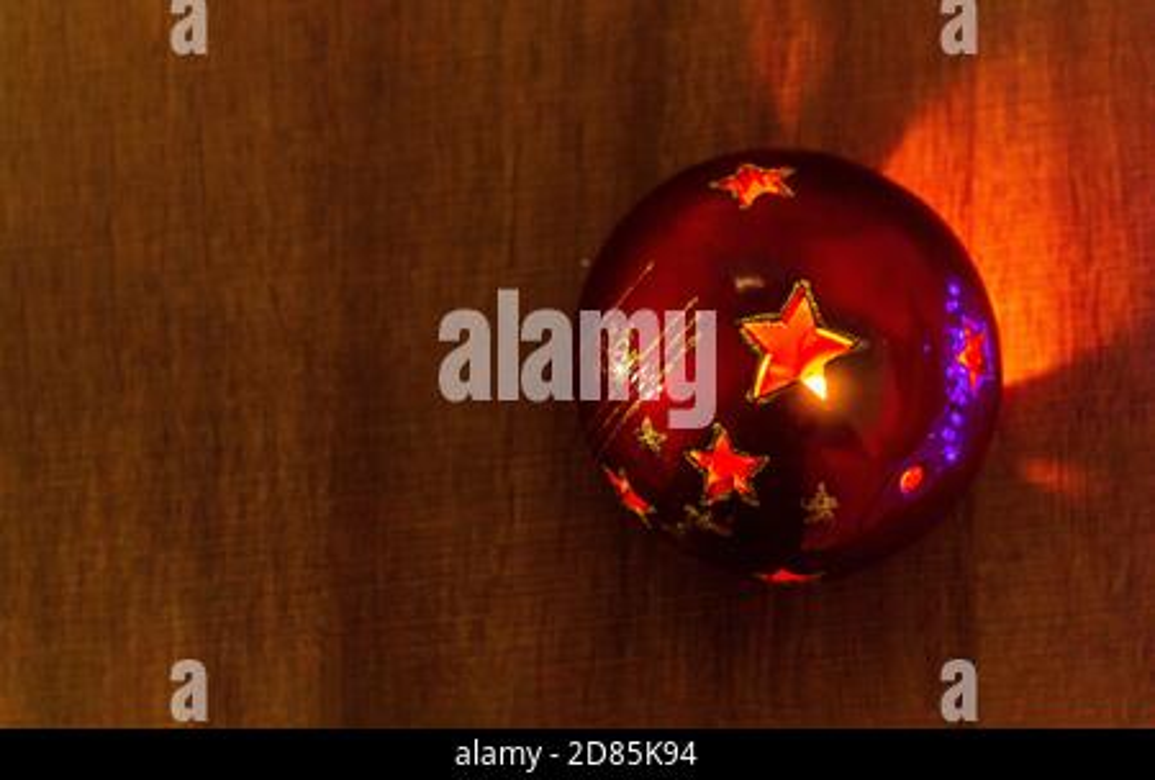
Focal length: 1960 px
Could you tell me the width of the red christmas ball ornament at x=786, y=363?
(a) 10.0 cm (b) 37.7 cm (c) 19.4 cm
Answer: a
What's the camera depth reading for the red christmas ball ornament at x=786, y=363?
(a) 11.6 cm (b) 5.9 cm (c) 44.6 cm (d) 22.7 cm
Answer: c
